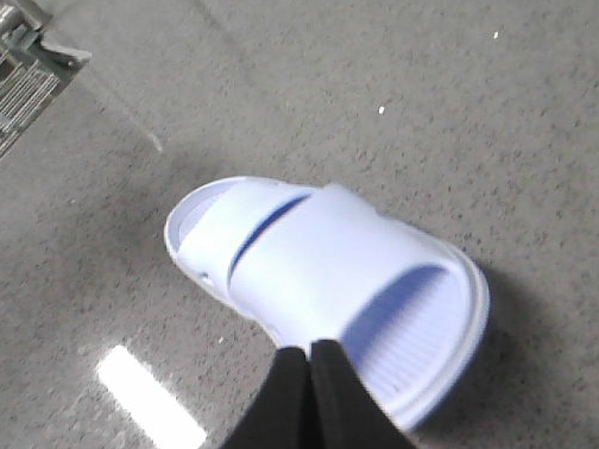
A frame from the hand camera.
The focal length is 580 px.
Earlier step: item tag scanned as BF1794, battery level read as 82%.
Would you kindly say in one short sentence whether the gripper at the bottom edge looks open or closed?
The gripper looks closed.
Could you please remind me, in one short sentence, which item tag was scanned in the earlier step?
The scanned item tag was BF1794.
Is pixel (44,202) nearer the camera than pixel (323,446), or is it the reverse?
pixel (323,446)
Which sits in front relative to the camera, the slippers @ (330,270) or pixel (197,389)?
the slippers @ (330,270)
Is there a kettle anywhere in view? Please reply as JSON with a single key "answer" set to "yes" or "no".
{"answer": "no"}
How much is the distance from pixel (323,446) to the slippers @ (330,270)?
~0.200m
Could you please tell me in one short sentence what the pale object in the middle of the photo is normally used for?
It is normally worn on the foot, usually indoors.
